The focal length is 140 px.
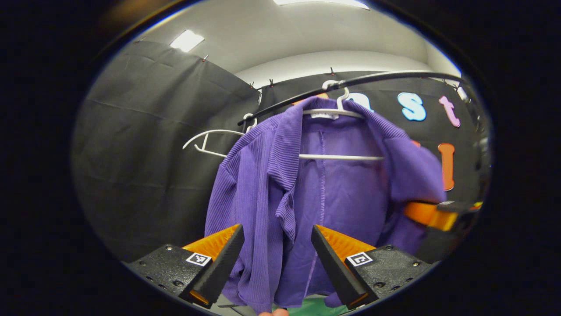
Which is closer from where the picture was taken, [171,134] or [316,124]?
[316,124]

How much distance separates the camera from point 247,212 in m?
0.175

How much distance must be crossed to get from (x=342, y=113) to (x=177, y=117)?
778 mm

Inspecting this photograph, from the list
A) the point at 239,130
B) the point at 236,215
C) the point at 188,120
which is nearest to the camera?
the point at 236,215

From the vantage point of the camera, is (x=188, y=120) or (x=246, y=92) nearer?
(x=188, y=120)

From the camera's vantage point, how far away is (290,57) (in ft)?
5.807

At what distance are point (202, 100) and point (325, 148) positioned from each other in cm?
83.6

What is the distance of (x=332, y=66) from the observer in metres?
1.548

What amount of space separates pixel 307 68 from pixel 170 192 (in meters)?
2.271

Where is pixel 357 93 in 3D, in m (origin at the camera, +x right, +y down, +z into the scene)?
(0.488, -0.475, 0.686)

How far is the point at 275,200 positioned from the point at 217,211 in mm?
97

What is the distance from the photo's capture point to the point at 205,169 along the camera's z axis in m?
0.710

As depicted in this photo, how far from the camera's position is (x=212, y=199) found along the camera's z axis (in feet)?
0.649

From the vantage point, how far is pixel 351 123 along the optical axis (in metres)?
0.228

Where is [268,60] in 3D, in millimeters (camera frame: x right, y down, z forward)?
(-203, -2050, 1941)

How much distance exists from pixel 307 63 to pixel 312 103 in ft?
7.125

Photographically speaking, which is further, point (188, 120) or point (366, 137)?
point (188, 120)

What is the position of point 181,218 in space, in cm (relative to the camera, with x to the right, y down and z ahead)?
(-51.9, 34.9, 54.3)

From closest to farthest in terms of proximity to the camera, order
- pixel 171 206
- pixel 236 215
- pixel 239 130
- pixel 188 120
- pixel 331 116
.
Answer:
pixel 236 215 < pixel 331 116 < pixel 171 206 < pixel 188 120 < pixel 239 130

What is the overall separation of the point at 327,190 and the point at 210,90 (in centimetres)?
96.4

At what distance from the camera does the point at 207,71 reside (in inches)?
28.07

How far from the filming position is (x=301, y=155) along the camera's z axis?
21.8 centimetres

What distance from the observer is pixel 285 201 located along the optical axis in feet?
0.609
